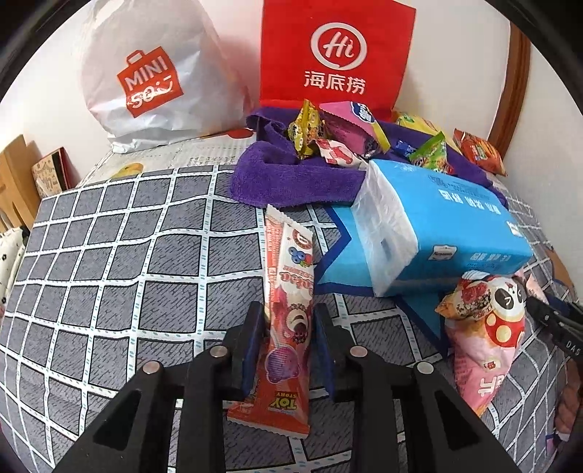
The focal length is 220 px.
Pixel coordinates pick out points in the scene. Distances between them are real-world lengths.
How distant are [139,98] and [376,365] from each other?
14.72 inches

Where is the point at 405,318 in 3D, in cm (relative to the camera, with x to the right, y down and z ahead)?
(7.7, 4.2, 12.7)

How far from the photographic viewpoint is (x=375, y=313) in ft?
0.419

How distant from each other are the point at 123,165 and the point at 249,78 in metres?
0.260

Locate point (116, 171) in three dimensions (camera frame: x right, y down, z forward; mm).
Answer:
(-233, -111, 225)

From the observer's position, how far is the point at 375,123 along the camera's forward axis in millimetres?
224

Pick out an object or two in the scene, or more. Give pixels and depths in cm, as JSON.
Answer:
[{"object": "long red lollipop packet", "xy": [288, 309], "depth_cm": 10.2}, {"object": "blue tissue pack", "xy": [448, 221], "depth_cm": 10.4}]

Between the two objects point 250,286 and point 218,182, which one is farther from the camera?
point 218,182

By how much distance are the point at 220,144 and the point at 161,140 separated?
4.22 inches

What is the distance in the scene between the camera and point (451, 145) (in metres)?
0.331

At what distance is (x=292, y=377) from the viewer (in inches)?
3.53

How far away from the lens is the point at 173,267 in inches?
5.39

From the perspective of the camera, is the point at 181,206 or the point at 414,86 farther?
the point at 414,86

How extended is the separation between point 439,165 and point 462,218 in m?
0.147

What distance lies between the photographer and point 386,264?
12.5 cm

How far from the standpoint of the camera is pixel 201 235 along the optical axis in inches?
6.17

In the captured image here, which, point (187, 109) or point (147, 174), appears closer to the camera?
point (147, 174)

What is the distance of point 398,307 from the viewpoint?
0.432ft
